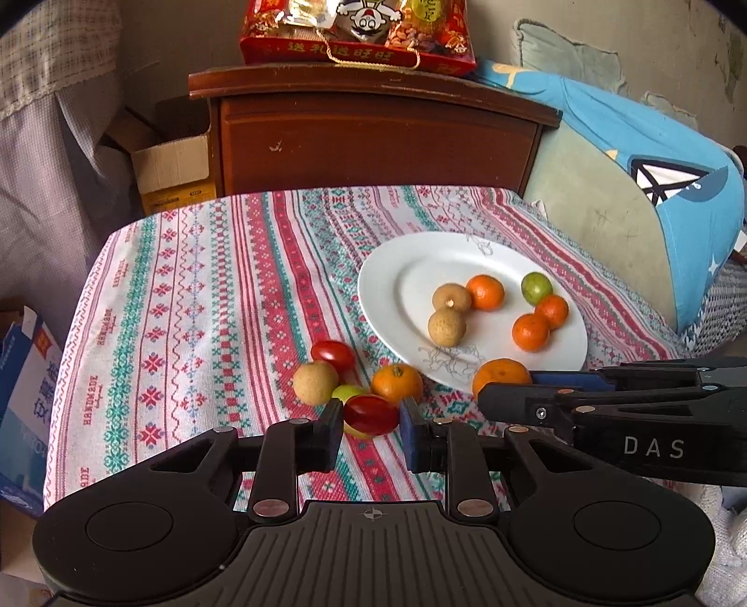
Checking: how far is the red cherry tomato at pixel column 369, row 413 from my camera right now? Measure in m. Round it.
0.14 m, roughly.
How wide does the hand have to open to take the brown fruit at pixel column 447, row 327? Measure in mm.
About 26 mm.
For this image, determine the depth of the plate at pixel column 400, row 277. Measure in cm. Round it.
The plate at pixel column 400, row 277 sits about 30 cm away.
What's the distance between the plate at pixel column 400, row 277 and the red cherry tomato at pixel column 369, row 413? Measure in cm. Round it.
I get 18 cm.
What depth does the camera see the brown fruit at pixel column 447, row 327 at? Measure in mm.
Depth: 235 mm.
